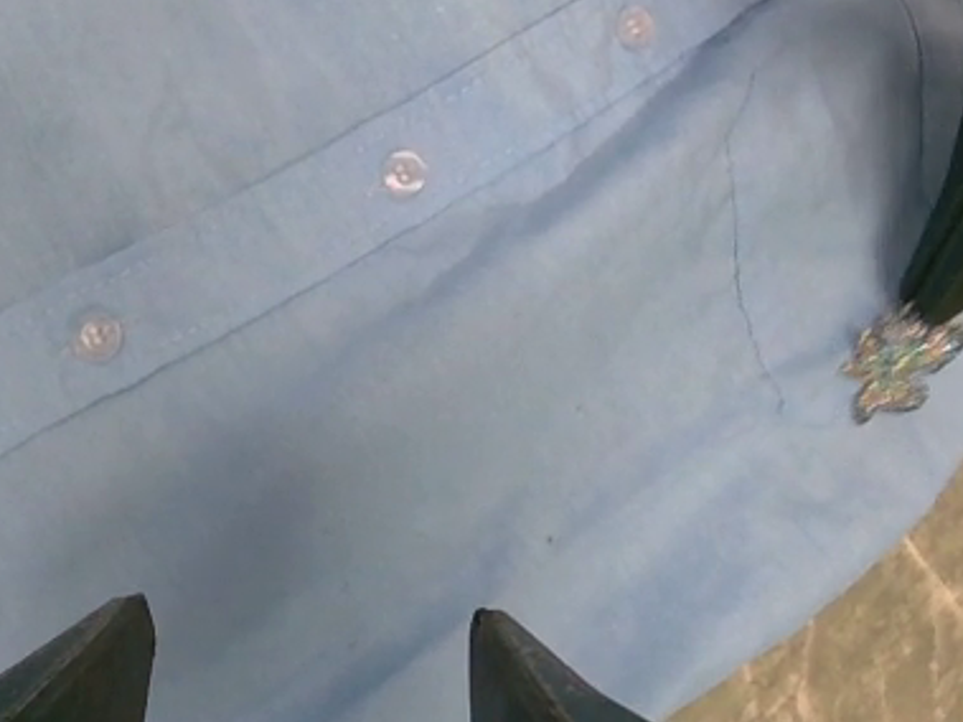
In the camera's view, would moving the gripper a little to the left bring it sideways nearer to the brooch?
No.
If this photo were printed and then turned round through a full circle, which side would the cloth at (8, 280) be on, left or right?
Left.
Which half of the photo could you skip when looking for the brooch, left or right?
Left.
